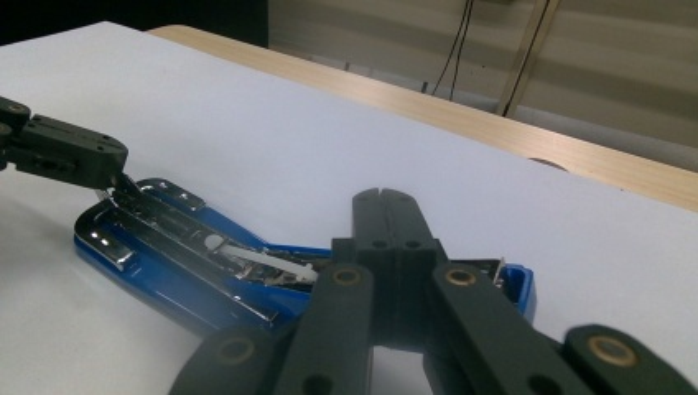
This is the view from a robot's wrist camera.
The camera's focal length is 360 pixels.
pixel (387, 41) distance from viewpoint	54.3 in
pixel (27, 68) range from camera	13.6 in
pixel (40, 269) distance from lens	7.0 in
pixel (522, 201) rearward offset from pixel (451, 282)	6.7 in
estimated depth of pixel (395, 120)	12.1 in
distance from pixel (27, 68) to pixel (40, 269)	11.1 in
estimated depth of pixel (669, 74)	41.9 in
